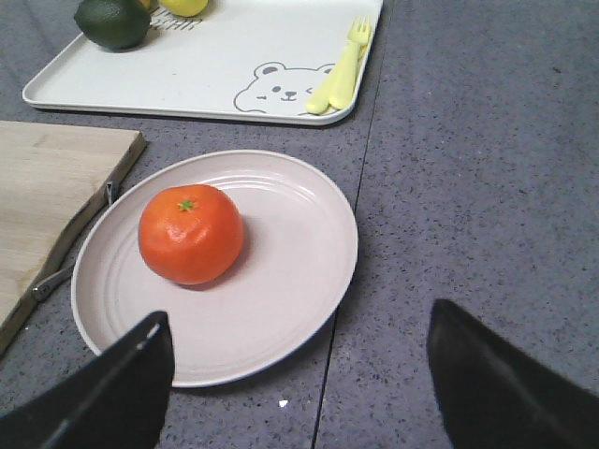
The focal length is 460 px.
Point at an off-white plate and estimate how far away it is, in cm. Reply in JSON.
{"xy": [238, 323], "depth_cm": 30.4}
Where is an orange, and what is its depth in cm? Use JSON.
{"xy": [190, 236], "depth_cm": 29.5}
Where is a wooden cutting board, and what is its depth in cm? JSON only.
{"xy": [57, 168], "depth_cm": 41.6}
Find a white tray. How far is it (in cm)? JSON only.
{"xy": [215, 65], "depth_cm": 52.8}
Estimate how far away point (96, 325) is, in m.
0.299
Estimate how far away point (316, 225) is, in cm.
34.6
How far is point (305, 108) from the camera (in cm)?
44.7
